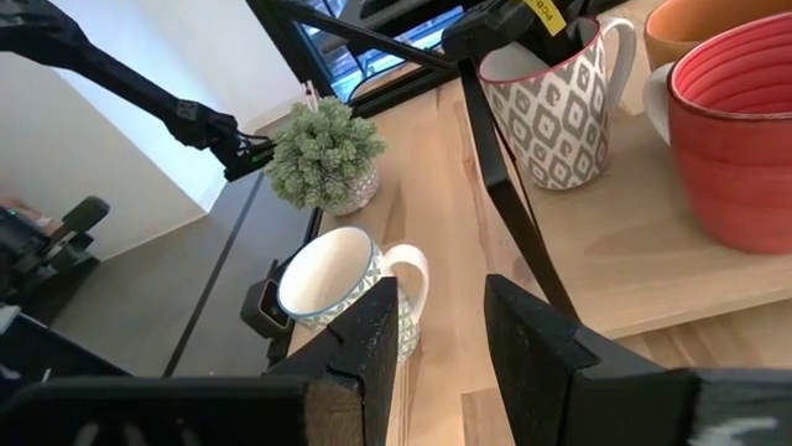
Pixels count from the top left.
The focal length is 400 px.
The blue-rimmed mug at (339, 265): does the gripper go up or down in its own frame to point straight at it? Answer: Move down.
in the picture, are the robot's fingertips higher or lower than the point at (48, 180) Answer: In the picture, the robot's fingertips appear lower than the point at (48, 180).
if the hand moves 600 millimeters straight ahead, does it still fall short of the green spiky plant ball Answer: nope
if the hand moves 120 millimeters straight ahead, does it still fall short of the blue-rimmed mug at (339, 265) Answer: yep
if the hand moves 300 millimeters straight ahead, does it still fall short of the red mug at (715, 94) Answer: nope
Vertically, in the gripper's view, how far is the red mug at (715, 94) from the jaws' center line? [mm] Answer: Around 45 millimeters up, I think.
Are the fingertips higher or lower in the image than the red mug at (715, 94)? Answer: In the image, the fingertips appear lower than the red mug at (715, 94).
